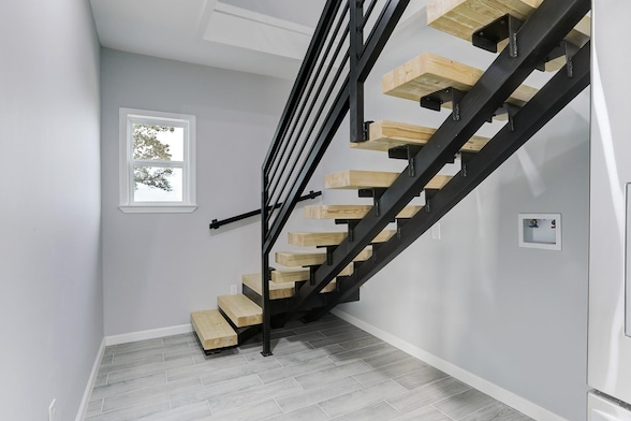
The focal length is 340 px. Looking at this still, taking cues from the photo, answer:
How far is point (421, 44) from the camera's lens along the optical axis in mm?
2774

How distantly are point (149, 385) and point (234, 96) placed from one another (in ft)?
9.00

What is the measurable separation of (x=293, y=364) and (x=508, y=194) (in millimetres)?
1970

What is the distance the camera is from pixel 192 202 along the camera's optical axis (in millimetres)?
3455

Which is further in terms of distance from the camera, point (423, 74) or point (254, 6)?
point (254, 6)

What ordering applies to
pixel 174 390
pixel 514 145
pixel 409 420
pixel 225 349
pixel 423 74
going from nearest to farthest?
pixel 423 74, pixel 514 145, pixel 409 420, pixel 174 390, pixel 225 349

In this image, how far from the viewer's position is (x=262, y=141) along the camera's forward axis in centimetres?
378

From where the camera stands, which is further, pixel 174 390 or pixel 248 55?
pixel 248 55

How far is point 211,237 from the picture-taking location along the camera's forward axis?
355cm

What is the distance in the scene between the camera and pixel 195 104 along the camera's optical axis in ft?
11.3

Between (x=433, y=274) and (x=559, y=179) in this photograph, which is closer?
(x=559, y=179)

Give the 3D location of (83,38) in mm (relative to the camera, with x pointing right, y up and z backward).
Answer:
(-1475, 1094, -2163)

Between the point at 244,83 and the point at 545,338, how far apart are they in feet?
11.2

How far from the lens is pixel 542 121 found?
1598mm

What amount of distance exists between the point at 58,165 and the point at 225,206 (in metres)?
2.07

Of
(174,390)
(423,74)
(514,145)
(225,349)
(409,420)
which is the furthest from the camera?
(225,349)

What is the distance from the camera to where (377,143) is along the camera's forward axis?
1.65 meters

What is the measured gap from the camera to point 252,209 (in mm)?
3733

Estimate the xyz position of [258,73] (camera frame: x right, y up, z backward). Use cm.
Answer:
(-62, 149, -371)

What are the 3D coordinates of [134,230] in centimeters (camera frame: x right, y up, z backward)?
(-170, -19, -322)

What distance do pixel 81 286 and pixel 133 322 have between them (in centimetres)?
134

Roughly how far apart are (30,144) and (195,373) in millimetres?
1980

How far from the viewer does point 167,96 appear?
333cm
